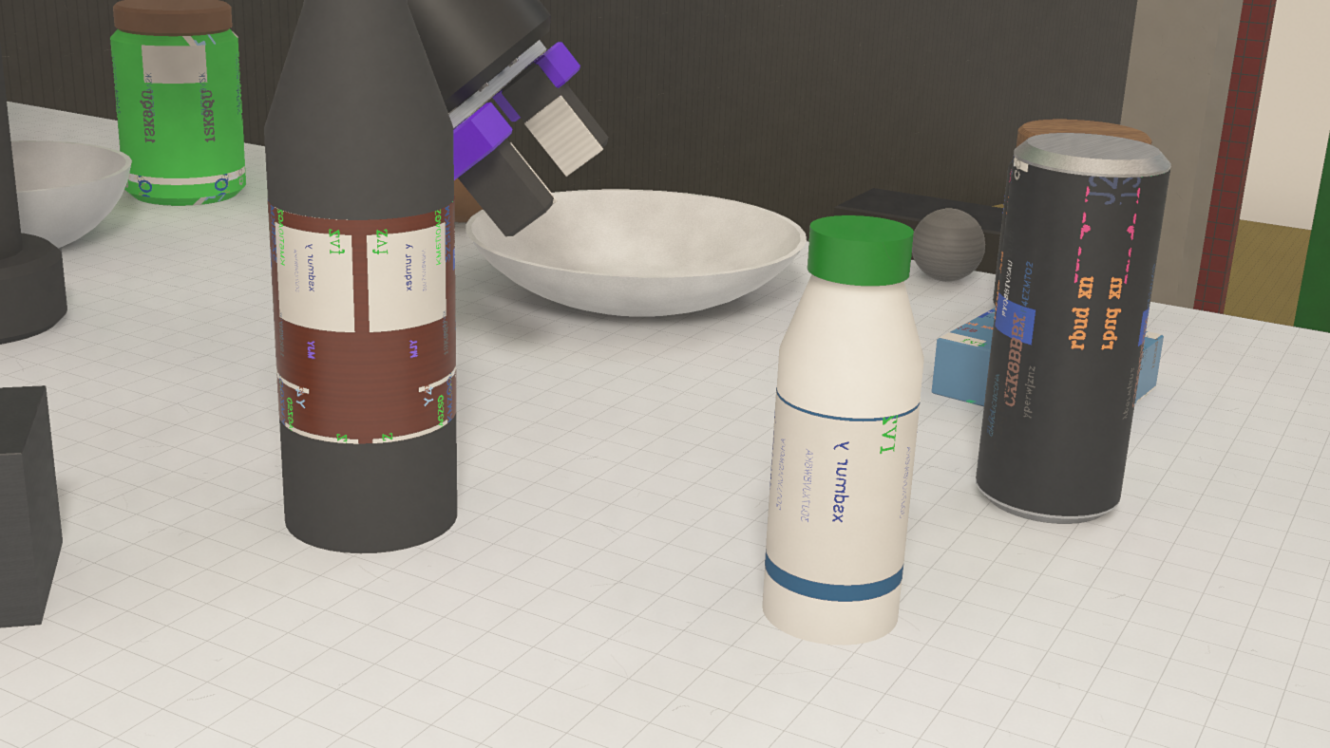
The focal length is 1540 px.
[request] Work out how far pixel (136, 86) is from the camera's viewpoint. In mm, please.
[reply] 913 mm or so.
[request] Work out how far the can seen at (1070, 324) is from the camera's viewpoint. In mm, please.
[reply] 529 mm or so.
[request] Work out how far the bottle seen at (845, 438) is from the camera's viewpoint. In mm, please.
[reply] 448 mm or so.
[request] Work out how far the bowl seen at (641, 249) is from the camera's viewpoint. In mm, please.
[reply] 857 mm or so.
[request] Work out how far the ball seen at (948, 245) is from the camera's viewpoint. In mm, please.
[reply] 824 mm or so.
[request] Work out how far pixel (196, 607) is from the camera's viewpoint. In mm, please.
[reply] 479 mm or so.
